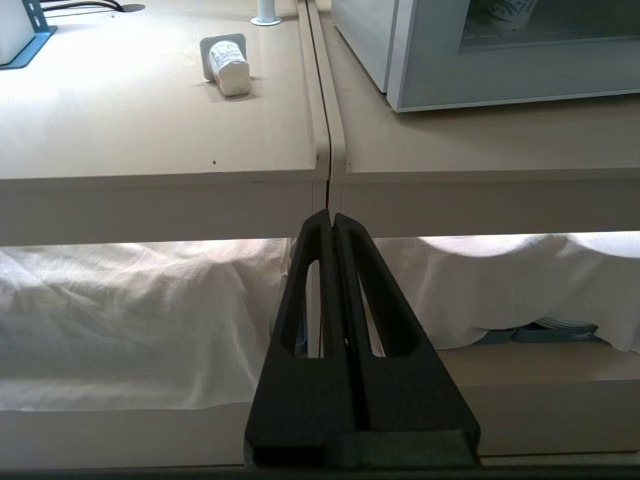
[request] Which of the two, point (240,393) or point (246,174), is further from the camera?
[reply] point (240,393)
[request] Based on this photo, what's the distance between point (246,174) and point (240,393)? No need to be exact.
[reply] 498 millimeters
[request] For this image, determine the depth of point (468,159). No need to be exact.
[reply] 479 millimeters
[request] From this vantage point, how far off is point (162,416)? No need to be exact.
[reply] 824 millimeters
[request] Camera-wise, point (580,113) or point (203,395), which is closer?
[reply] point (580,113)
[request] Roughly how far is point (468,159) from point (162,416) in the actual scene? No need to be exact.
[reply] 722 millimeters
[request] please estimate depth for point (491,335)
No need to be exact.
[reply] 874 millimeters
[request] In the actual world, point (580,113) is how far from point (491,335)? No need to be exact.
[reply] 466 millimeters
